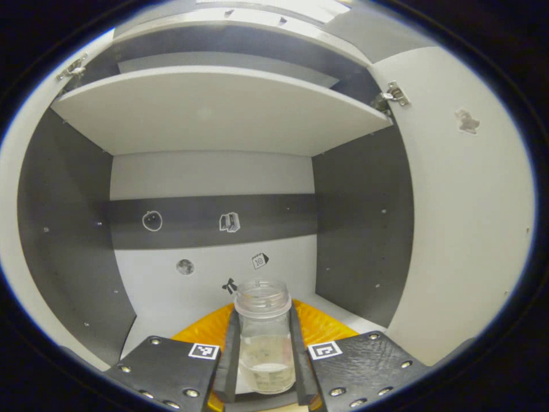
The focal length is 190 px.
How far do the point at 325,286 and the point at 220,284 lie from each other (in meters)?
0.283

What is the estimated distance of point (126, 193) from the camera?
30.1cm

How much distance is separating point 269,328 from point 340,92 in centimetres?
48.5

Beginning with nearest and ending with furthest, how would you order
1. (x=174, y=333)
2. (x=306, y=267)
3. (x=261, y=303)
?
1. (x=261, y=303)
2. (x=174, y=333)
3. (x=306, y=267)

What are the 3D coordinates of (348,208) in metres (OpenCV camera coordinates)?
(0.163, 0.005, 0.380)

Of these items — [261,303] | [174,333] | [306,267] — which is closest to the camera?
[261,303]

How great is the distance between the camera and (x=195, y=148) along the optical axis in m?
0.359

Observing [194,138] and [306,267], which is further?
[306,267]

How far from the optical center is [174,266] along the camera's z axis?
1.101 feet

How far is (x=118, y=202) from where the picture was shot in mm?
291

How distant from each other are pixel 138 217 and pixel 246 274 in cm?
28.5

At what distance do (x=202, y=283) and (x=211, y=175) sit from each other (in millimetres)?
279

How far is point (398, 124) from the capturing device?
225mm

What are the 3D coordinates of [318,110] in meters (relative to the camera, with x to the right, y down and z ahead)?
(0.067, -0.159, 0.230)

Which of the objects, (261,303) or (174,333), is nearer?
(261,303)

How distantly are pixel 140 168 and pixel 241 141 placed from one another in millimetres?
234

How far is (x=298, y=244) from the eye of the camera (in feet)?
1.500

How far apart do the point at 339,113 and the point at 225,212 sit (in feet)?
1.026

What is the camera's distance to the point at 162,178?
0.336m

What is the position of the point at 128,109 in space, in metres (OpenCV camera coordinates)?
(-0.188, -0.147, 0.150)

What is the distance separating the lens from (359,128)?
284 millimetres

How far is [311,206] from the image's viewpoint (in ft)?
1.565

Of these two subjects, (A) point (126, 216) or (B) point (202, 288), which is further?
(B) point (202, 288)
